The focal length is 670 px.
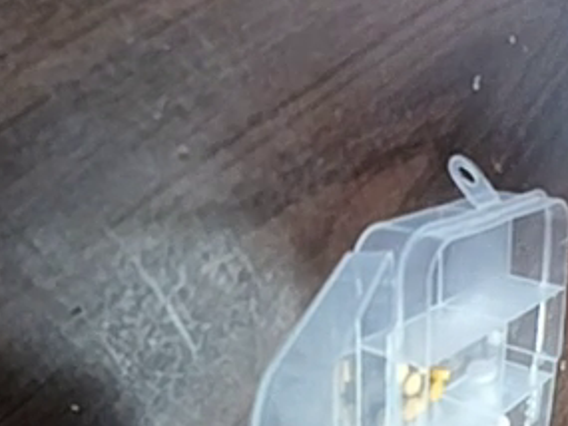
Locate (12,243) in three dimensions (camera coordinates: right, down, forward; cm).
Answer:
(-3.9, 0.4, 9.0)

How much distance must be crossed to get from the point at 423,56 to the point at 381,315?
0.190 feet

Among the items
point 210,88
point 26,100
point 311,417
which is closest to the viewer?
point 26,100

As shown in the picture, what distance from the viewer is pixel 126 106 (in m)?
0.100

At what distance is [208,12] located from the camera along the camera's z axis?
10.7cm

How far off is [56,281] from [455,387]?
0.112 meters

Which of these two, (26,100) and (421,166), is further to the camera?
(421,166)

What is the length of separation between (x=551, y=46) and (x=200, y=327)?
0.454 feet

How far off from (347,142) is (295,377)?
0.048 meters

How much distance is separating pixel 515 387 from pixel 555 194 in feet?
0.199

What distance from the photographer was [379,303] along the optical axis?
0.139 meters

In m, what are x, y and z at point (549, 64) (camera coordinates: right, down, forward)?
(0.079, -0.044, 0.187)

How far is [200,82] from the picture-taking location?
4.24 inches

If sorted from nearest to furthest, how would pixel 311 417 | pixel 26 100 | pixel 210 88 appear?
pixel 26 100 < pixel 210 88 < pixel 311 417

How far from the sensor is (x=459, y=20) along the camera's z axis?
153mm

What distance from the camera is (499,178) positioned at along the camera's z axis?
0.570 feet

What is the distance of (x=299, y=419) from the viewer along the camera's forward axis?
13.1cm

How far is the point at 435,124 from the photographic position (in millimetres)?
152

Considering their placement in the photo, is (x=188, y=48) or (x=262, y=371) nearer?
(x=188, y=48)

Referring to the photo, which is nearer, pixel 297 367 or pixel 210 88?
pixel 210 88

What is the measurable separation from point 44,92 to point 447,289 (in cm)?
10.5

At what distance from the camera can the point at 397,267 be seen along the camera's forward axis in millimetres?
140

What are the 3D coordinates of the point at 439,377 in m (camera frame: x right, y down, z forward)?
(0.039, 0.041, 0.160)
